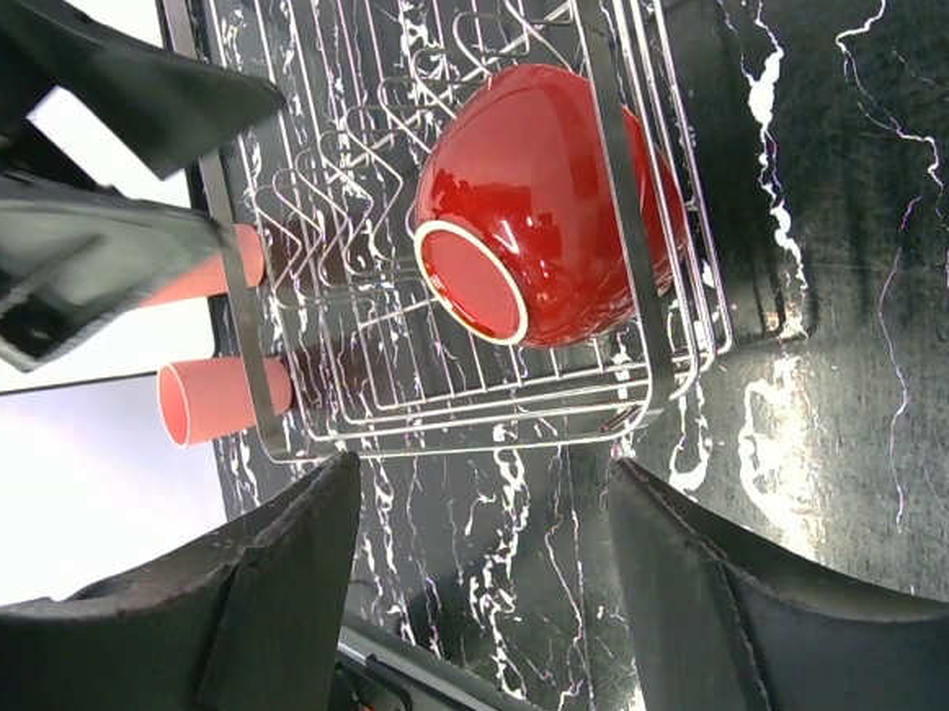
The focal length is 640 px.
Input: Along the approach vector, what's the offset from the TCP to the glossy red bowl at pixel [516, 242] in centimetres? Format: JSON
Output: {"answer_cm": 9.6}
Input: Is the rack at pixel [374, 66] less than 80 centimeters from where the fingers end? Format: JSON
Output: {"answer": true}
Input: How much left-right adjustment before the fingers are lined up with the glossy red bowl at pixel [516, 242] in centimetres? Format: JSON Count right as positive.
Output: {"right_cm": 1.3}
